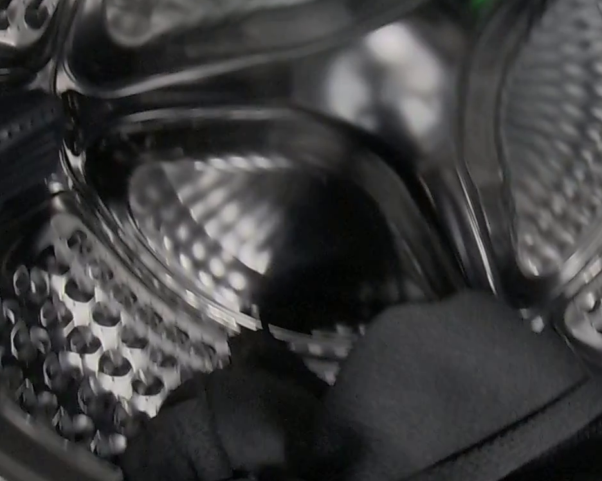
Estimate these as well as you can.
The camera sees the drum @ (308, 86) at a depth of 0.228 m.
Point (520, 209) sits 0.232 m from the camera.
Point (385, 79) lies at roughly 0.211 m from the camera.
